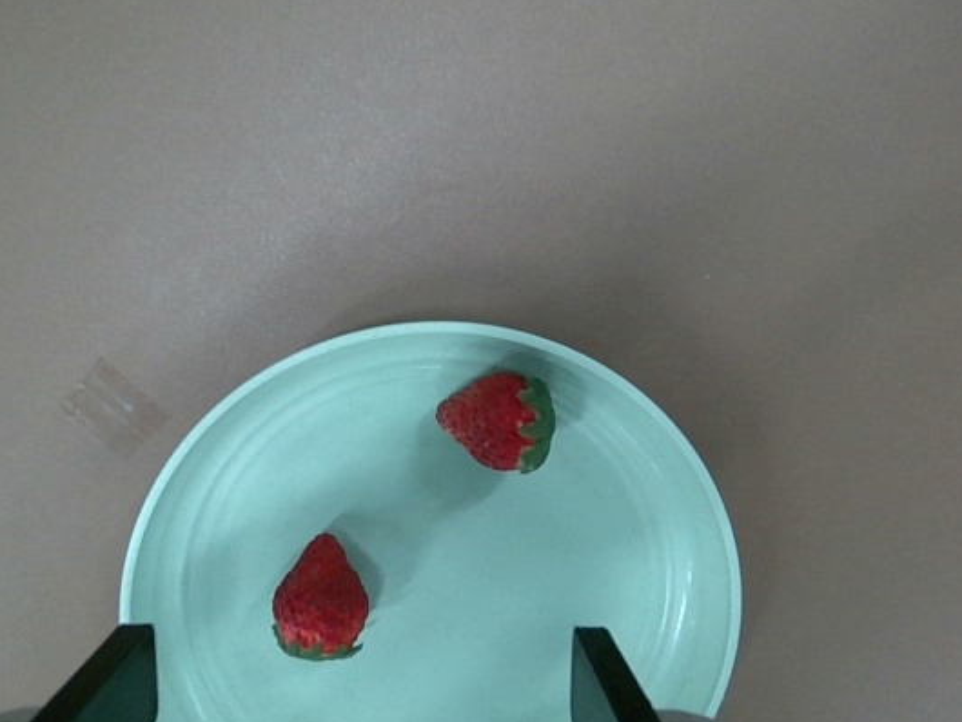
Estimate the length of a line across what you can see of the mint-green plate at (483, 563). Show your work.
True span ≈ 19.0 cm
Edges: (126, 563), (737, 563)
Span in pixels = 737 - 126 = 611 px
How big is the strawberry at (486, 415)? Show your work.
True span ≈ 3.6 cm
Edges: (440, 404), (553, 432)
Span in pixels = sqrt((553 - 440)^2 + (432 - 404)^2) = 116 px
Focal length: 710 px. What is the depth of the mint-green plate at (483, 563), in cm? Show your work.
Distance from the camera = focal length * true span / span in pixels = 710 * 19.0 / 611 = 22.1 cm
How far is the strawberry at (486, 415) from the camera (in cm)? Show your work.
Distance from the camera = focal length * true span / span in pixels = 710 * 3.6 / 116 = 22.0 cm
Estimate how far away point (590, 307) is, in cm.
23.2
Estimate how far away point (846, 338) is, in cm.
23.7
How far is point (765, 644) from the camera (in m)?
0.254
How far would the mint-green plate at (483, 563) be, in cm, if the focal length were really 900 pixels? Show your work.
Distance from the camera = focal length * true span / span in pixels = 900 * 19.0 / 611 = 28.0 cm
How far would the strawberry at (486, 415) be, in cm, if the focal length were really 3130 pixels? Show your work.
Distance from the camera = focal length * true span / span in pixels = 3130 * 3.6 / 116 = 97.1 cm
